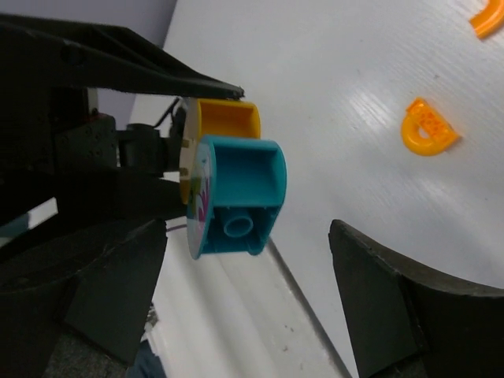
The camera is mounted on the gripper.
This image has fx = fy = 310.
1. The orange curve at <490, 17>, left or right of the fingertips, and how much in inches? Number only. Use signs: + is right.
6.9
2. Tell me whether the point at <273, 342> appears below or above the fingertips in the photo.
below
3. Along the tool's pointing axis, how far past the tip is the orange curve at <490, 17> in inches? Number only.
6.4
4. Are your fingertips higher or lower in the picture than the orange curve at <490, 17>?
lower
